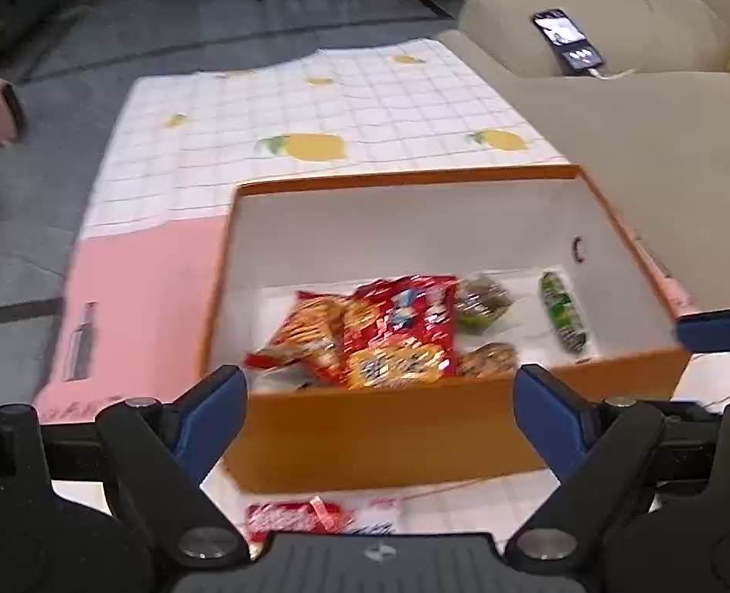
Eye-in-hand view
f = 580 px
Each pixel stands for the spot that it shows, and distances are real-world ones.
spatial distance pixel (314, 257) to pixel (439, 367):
16.9 cm
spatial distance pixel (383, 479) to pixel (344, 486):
2.6 cm
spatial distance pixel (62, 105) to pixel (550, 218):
204.2 cm
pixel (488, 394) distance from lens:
30.5 cm
